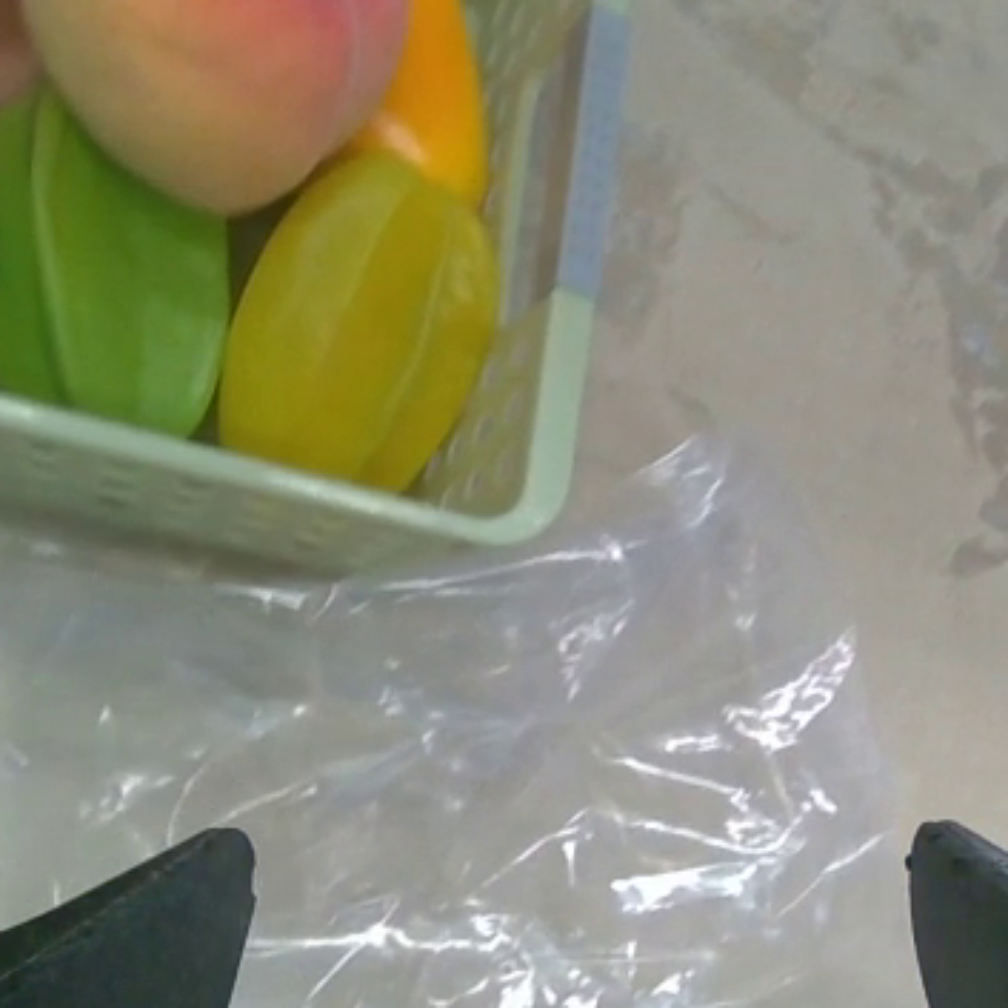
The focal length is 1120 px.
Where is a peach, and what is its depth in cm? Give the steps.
Position in the image: (221, 78)
Opposite edges: (61, 89), (384, 89)
Span in pixels = 384 - 61 = 323 px
Real span ≈ 6.3 cm
Depth = focal length × real span / span in pixels = 1120 × 6.3 / 323 = 21.8 cm
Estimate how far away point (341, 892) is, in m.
0.29
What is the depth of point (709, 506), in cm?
36.7
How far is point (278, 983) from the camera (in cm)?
28.0
